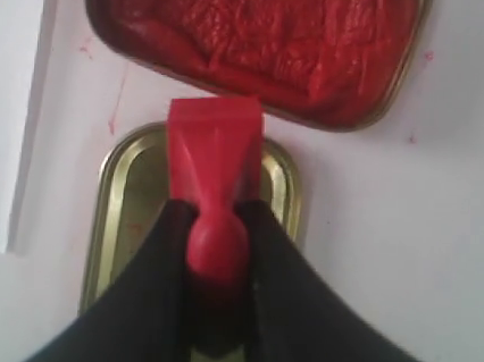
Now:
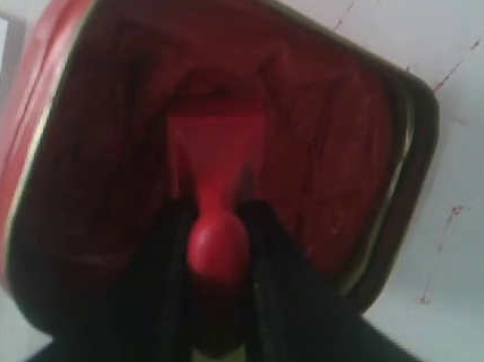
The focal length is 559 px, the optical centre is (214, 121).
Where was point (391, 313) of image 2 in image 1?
[386, 153]
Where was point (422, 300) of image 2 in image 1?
[410, 139]
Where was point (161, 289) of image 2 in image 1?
on the gripper
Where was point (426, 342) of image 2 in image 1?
[419, 177]
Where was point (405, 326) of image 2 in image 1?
[399, 163]
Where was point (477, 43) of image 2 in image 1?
out of view
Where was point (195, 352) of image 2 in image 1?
on the gripper
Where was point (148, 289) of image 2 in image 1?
on the gripper
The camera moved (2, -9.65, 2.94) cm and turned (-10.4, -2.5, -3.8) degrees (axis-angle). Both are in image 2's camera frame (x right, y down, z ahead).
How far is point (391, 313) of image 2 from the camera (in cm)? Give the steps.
In image 1: (386, 153)
Lens distortion: small
Without the rotation = (386, 153) rotated by (10.4, 2.5, 3.8) degrees = (415, 63)
Shift in y = 63 - 313 = -250 px
Pixels from centre = 63 - 121 = -58 px
Depth = (focal length * move down - pixels from centre * move ahead) / shift = (559 * (-9.65) - (-58) * 2.94) / (-250) = (-5394.35 - (-170.52)) / (-250) = -5223.83 / (-250) = 20.9 cm
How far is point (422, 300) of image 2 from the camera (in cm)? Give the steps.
In image 1: (410, 139)
Lens distortion: small
Without the rotation = (410, 139) rotated by (10.4, 2.5, 3.8) degrees = (441, 51)
Shift in y = 51 - 300 = -249 px
Pixels from centre = 51 - 121 = -70 px
Depth = (focal length * move down - pixels from centre * move ahead) / shift = (559 * (-9.65) - (-70) * 2.94) / (-249) = (-5394.35 - (-205.8)) / (-249) = -5188.55 / (-249) = 20.8 cm
